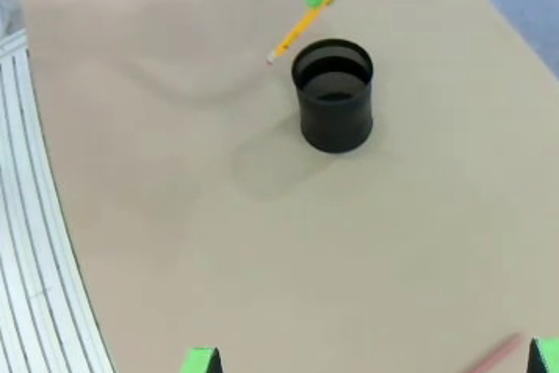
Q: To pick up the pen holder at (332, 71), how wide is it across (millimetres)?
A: ~71 millimetres.
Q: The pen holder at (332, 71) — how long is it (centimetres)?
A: ~12.1 centimetres.
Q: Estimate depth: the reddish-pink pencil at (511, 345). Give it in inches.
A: ~21.0 inches.
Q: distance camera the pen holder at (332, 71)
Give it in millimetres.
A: ~613 millimetres.
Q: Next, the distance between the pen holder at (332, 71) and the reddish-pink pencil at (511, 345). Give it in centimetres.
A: ~34.4 centimetres.
